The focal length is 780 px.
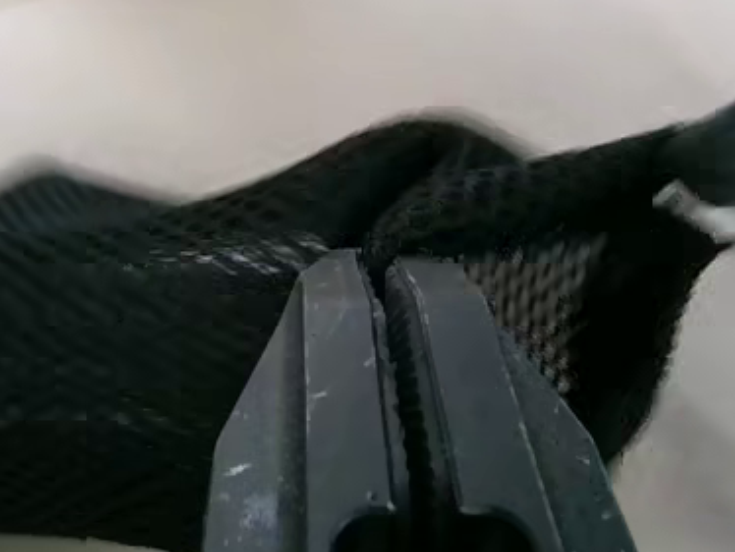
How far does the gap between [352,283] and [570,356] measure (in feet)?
0.184

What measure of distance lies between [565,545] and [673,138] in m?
0.082

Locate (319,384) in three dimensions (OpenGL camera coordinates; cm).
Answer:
(-0.4, -0.9, -6.9)

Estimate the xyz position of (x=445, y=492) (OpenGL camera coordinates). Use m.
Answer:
(0.006, -0.017, -0.062)

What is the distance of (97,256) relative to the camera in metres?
0.116

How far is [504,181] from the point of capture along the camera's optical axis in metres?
0.114

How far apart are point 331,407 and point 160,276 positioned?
5.7cm

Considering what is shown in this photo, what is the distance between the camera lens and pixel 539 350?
128 millimetres

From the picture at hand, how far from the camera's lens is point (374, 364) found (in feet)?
0.235

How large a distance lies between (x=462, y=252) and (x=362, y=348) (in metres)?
0.044

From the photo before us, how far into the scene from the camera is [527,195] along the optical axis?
0.115 meters

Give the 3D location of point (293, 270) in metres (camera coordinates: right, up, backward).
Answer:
(-0.011, 0.001, -0.113)

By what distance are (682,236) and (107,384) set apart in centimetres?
9.4

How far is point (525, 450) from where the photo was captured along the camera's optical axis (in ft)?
0.215

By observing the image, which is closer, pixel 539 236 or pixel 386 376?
pixel 386 376

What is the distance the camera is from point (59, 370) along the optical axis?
0.374 ft

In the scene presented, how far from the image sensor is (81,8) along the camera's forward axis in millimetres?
216

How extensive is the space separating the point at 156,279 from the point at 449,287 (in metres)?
0.051

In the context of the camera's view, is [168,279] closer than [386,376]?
No

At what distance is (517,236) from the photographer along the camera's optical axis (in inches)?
4.63

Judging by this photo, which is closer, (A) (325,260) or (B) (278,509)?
(B) (278,509)
